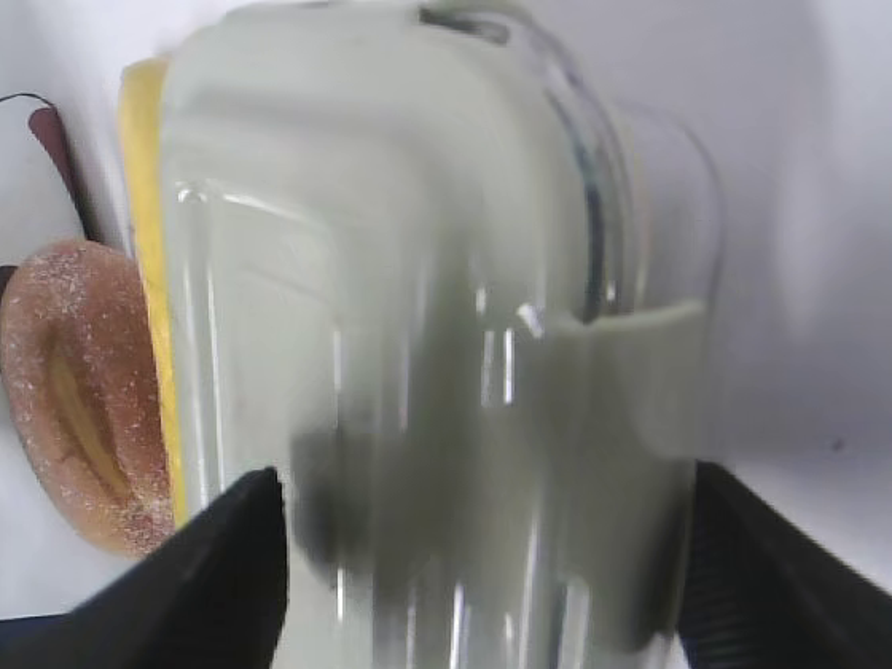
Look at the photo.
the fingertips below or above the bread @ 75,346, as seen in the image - below
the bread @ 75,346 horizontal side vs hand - left
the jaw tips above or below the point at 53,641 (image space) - above
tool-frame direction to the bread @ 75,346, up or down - down
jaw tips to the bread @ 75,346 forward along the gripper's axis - 5.3 inches
